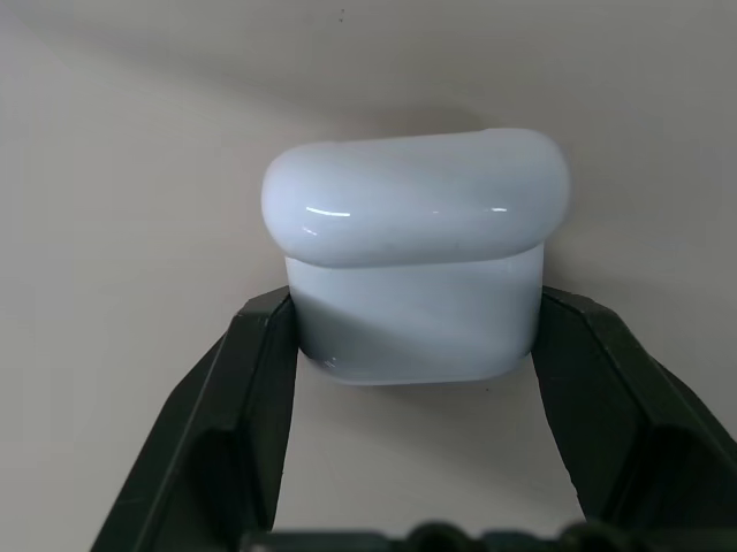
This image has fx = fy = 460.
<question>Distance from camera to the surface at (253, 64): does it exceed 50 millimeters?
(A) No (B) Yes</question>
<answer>(B)</answer>
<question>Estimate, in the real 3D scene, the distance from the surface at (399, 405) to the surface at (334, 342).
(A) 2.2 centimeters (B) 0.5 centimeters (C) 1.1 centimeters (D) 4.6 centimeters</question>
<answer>(A)</answer>
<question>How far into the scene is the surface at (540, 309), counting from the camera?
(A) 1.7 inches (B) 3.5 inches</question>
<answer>(B)</answer>
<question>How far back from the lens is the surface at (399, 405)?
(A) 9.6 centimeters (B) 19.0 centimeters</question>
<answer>(A)</answer>
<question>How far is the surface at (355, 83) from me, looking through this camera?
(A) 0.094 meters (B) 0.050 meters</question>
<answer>(A)</answer>
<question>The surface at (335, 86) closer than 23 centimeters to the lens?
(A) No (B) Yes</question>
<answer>(B)</answer>
